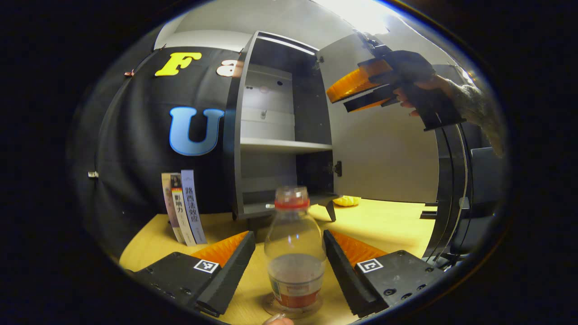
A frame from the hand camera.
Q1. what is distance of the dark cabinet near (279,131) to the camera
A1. ~28.2 in

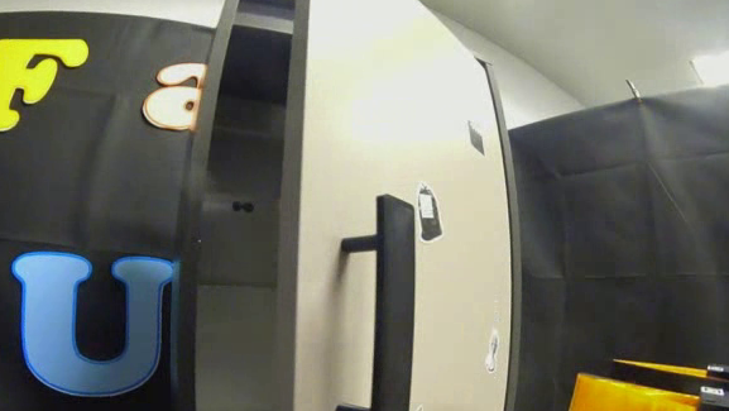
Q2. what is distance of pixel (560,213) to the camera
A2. ~49.3 in

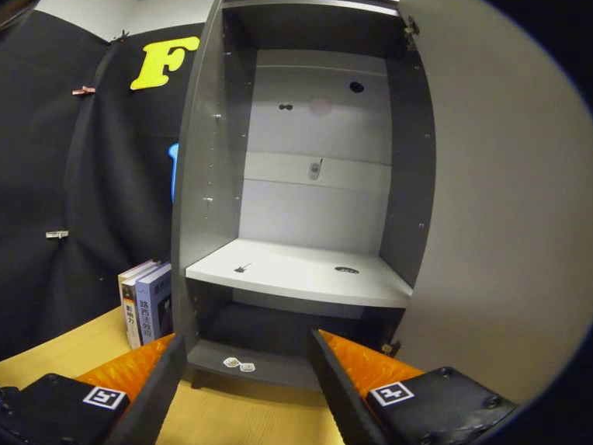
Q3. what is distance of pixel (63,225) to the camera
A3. ~24.1 in

